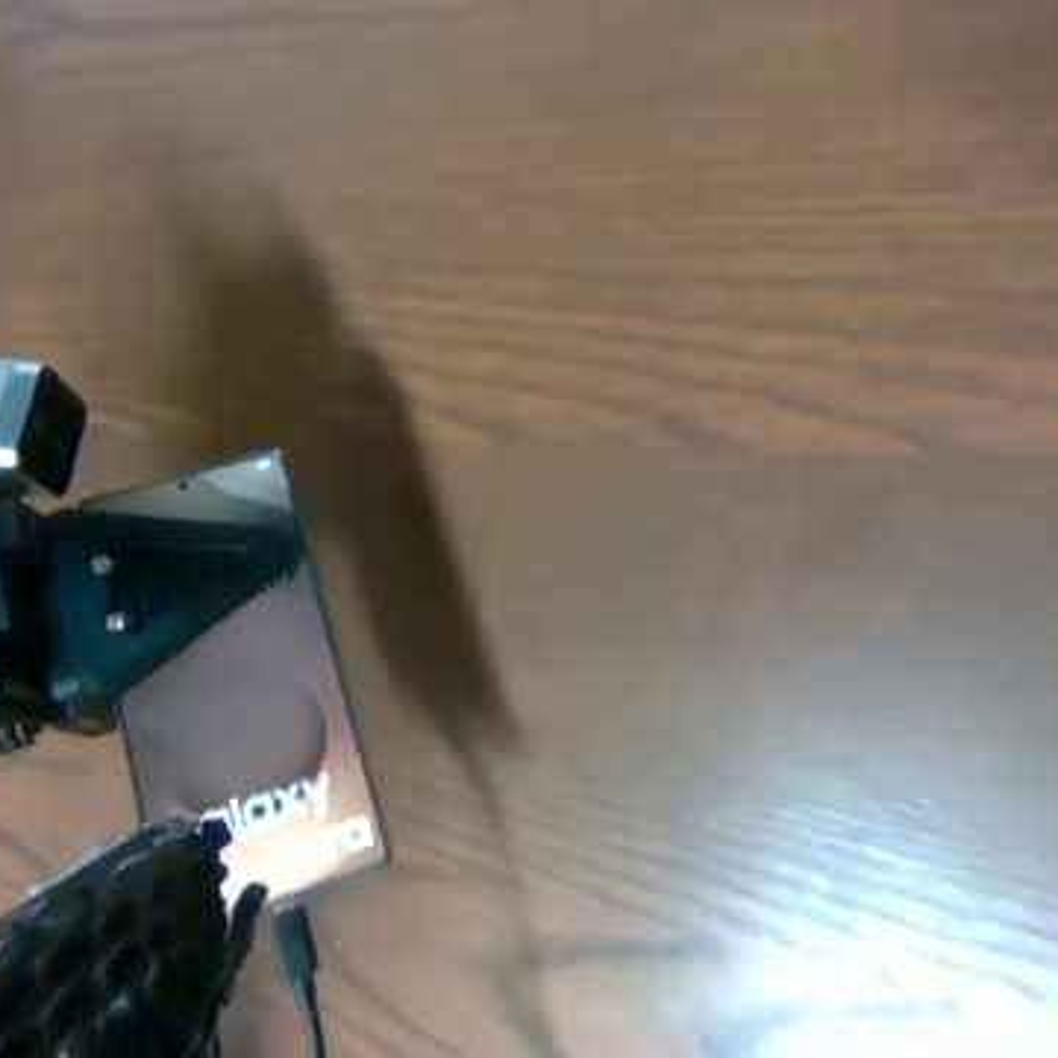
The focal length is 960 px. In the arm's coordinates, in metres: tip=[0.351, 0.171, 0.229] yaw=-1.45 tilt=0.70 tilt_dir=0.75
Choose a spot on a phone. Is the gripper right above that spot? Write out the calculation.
Phone: pixel (242, 739)
Going straight down, the gripper lands at: (992, 713)
Error right in the picture ≈ -0.252 m
Error up in the picture ≈ -0.015 m
Picture right, in the arm's axes = (cos(yaw), sin(yaw)) = (cos(-1.45), sin(-1.45)) = (0.121, -0.993)
Picture up, in the arm's axes = (-sin(yaw), cos(yaw)) = (0.993, 0.121)
Move = error right · picture right + error up · picture up = -0.252 · (0.121, -0.993) + (-0.015) · (0.993, 0.121) = (-0.045, 0.248) m
New position = tip + move = (0.351, 0.171) + (-0.045, 0.248) = (0.306, 0.419) m
Length of the move = √((-0.045)² + 0.248²) = 0.252 m
Lined up (within 0.02 m)? 0.252 ≥ 0.02, so no
